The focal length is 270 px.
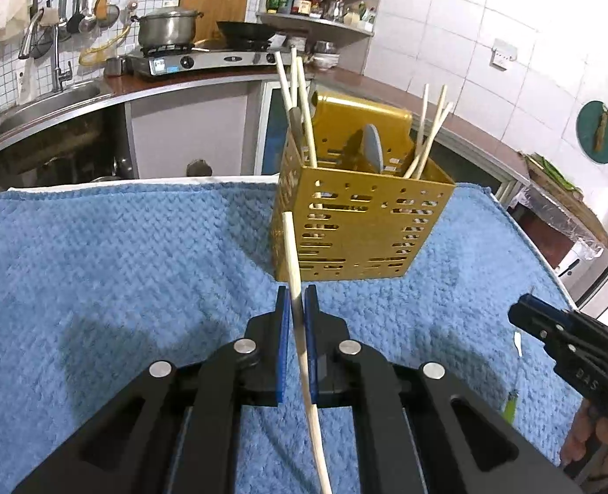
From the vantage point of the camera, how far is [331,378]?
0.239ft

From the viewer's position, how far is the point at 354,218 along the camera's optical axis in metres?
0.225

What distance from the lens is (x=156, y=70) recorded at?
0.673 m

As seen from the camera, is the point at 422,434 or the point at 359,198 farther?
the point at 359,198

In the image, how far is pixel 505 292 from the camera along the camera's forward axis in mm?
323

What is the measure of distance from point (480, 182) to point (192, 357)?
45.16 inches

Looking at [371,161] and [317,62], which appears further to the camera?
[317,62]

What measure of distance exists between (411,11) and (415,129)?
0.948 m

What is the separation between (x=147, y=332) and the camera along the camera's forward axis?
197 millimetres

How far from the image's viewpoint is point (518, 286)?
337 mm

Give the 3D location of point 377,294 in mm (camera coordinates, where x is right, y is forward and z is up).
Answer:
(79, 282, -52)

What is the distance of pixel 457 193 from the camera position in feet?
1.640

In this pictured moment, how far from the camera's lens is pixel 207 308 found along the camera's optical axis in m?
0.229

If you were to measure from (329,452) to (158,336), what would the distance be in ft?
0.548

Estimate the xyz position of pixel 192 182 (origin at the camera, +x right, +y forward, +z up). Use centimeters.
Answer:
(-15.5, 34.7, 8.8)

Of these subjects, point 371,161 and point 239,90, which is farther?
point 239,90

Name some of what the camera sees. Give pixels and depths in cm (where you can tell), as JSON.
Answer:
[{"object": "spoon", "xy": [372, 146], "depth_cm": 23.2}, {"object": "single pale chopstick", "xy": [296, 273]}, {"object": "gold perforated utensil caddy", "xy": [357, 229], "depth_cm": 23.6}]

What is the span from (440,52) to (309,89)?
33.40 inches
